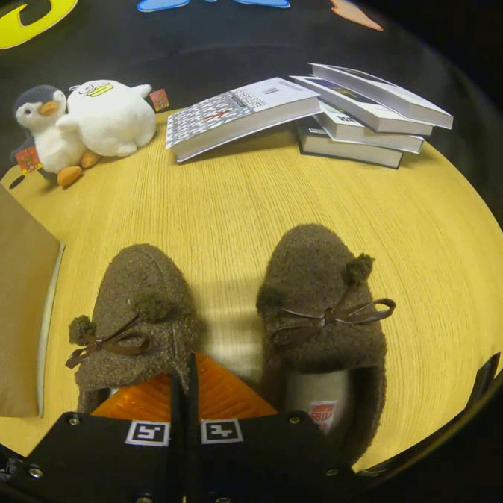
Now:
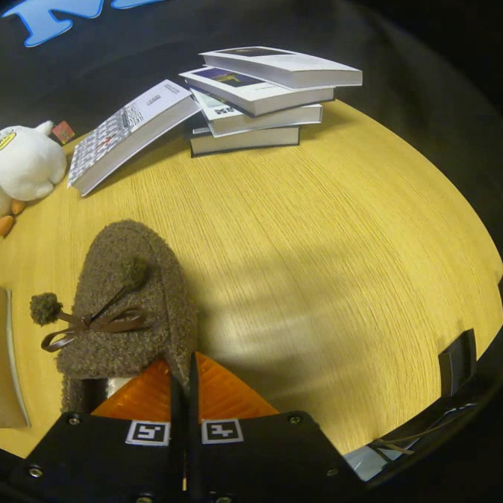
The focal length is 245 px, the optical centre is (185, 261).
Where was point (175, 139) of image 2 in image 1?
[282, 133]
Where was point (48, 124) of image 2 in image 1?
[147, 87]
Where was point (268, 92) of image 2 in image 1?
[390, 115]
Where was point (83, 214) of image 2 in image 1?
[176, 180]
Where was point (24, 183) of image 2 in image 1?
[108, 135]
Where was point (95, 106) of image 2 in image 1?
[194, 85]
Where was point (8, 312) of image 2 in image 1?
[56, 269]
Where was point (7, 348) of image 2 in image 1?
[38, 314]
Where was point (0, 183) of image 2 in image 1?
[82, 129]
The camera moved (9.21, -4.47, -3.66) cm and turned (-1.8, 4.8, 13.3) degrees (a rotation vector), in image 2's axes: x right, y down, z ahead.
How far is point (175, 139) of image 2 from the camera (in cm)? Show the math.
Same point in image 1: (282, 133)
Lens distortion: too large to triangulate
Estimated depth ≈ 36.8 cm
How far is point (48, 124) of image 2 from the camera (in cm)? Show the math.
Same point in image 1: (147, 87)
Lens distortion: too large to triangulate
Estimated depth ≈ 37.4 cm
